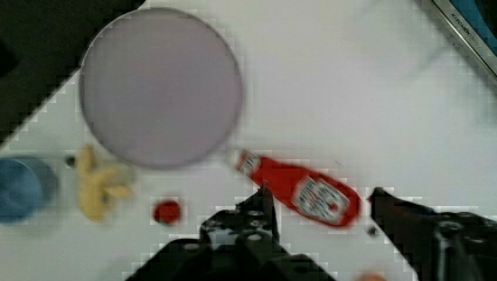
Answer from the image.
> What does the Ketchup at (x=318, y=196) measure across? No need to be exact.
Maybe 0.06 m.
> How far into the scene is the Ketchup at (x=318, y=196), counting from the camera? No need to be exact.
Depth: 0.55 m.
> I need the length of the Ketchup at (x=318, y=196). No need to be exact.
Approximately 0.20 m.
